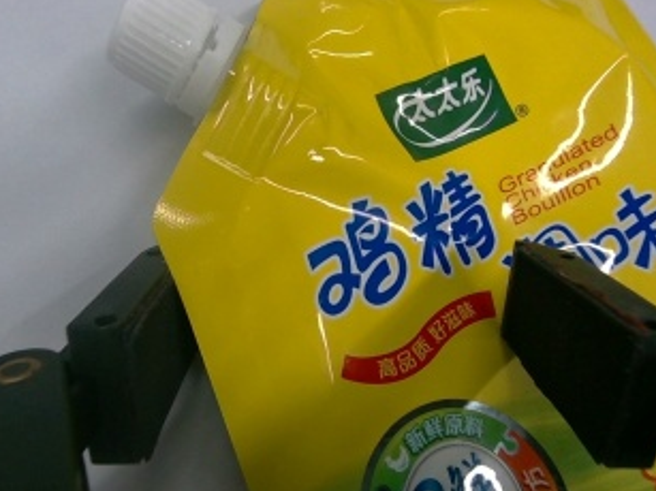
Give the depth of pixel x=404, y=282 relative to the camera. Give it in inches. A rough figure will do.
=> 4 inches
In this picture, how far from the camera is the white cap in inches? A rough figure will do. It may not be in the frame, in which case answer not visible.
=> 4 inches
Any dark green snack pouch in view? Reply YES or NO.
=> NO
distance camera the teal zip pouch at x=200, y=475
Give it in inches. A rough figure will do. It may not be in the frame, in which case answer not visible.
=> not visible
Where in the image do you see the pouch, and how far from the camera (in inches)? It may not be in the frame, in which case answer not visible.
=> x=411, y=201, 4 inches
Based on this photo, what's the distance between pixel x=48, y=197 and pixel x=199, y=295 in inches? A rough figure will do.
=> 2 inches
